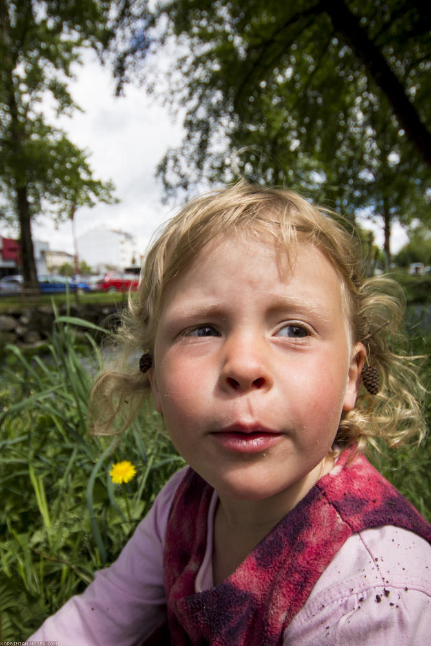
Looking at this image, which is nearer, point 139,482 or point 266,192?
point 266,192

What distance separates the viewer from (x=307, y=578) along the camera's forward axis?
0.82m

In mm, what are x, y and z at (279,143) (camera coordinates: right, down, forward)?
(1096, -3085, 7156)

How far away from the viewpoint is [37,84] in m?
15.3

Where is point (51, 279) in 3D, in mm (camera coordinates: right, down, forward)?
(-11541, -3067, 29359)

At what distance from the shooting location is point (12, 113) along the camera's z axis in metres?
14.7

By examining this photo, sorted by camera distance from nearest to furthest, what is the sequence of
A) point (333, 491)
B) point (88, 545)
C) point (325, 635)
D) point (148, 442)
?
point (325, 635) < point (333, 491) < point (88, 545) < point (148, 442)

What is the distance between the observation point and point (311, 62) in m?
7.02

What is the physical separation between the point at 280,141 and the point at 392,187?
3296mm

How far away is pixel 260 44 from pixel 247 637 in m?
6.60

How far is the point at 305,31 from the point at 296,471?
6888 millimetres

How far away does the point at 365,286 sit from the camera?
49.6 inches

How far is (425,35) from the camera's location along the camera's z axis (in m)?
4.65

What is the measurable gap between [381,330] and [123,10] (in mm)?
6501

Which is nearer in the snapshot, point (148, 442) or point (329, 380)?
point (329, 380)

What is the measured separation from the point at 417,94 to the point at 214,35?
10.8ft

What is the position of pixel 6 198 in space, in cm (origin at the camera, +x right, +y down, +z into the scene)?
(-968, -577, 1936)

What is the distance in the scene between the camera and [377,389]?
1.15 m

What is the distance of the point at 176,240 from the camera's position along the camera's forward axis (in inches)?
41.3

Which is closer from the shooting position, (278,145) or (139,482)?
(139,482)

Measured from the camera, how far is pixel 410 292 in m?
2.73

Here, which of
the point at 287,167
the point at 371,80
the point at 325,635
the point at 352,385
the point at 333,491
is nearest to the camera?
the point at 325,635

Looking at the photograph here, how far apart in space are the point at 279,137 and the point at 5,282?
98.0 feet
